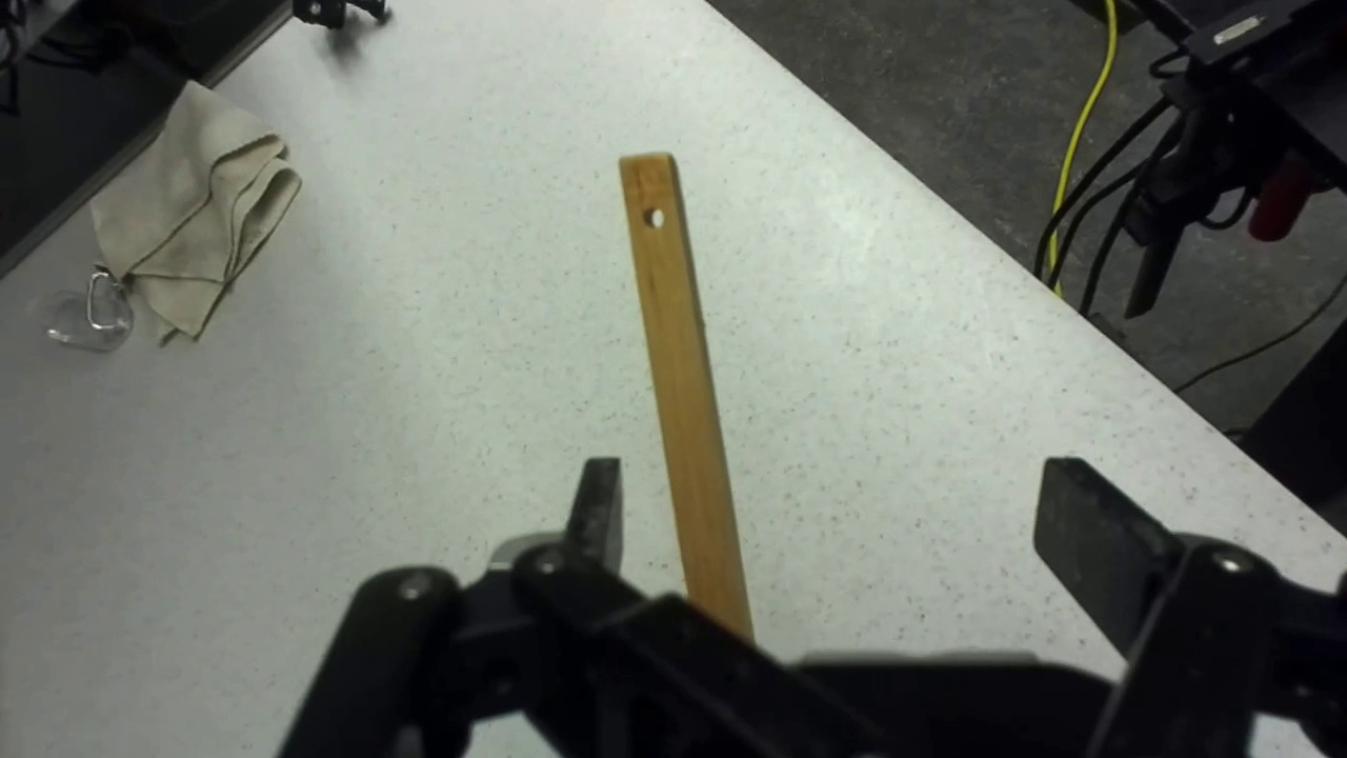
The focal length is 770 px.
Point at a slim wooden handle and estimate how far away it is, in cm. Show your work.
Location: (666, 277)
Endpoints: (657, 403), (713, 394)
Size in the image = sqrt((713 - 657)**2 + (403 - 394)**2) = 57 px
Actual size ~ 1.3 cm
Depth = focal length * actual size / size in the image = 770 * 1.3 / 57 = 17.6 cm
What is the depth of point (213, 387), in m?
0.485
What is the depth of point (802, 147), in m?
0.377
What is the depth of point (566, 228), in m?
0.419
